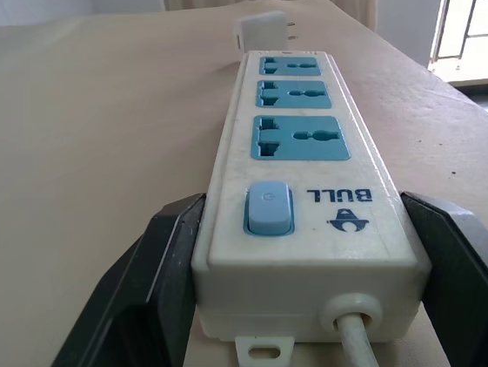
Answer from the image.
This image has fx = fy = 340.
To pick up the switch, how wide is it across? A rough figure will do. 11 mm
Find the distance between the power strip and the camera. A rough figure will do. 85 mm
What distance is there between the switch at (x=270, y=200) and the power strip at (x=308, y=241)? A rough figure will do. 15 mm
